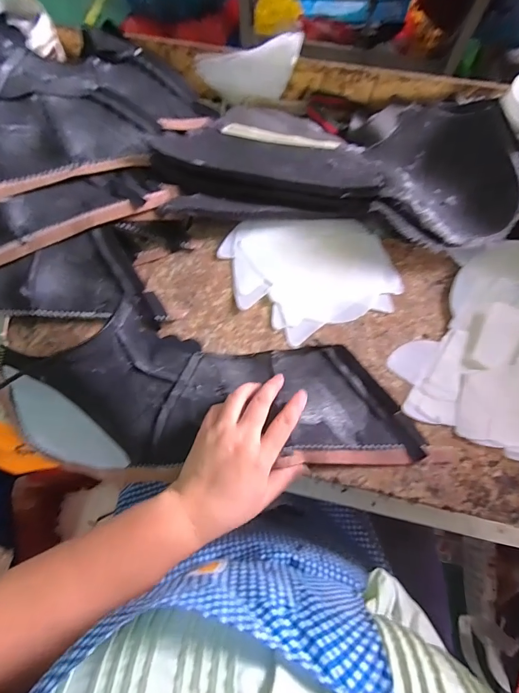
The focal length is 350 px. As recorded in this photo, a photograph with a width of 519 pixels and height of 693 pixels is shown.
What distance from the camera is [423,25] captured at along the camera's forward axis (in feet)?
5.81

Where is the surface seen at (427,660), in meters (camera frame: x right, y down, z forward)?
(0.096, 0.179, 0.200)

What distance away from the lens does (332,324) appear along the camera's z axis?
401 mm

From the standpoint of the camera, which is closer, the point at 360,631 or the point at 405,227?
the point at 360,631

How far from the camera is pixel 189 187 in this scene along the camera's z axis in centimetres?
44.7

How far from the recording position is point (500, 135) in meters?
0.42

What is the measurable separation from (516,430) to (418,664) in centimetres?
25.3

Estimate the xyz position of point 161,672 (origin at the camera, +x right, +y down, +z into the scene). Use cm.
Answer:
(-5.0, 16.5, 17.7)

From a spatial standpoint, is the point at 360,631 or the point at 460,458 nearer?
the point at 360,631

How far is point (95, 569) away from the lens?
0.26 meters

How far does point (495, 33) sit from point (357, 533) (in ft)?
5.83

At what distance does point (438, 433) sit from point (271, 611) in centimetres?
24.5

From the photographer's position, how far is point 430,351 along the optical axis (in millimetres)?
391

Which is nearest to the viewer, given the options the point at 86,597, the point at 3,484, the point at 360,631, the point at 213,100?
the point at 360,631

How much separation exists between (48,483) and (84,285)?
0.90 m

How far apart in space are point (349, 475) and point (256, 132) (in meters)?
0.44

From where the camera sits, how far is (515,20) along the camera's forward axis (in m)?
1.23

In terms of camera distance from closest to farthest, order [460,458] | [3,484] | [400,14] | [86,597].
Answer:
[86,597]
[460,458]
[3,484]
[400,14]

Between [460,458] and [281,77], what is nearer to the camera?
[460,458]

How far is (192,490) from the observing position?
0.29 metres

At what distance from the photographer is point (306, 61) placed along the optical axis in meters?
0.48

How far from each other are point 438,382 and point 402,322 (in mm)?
76

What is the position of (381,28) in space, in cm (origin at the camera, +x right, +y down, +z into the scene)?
(55.8, -145.4, 160.3)
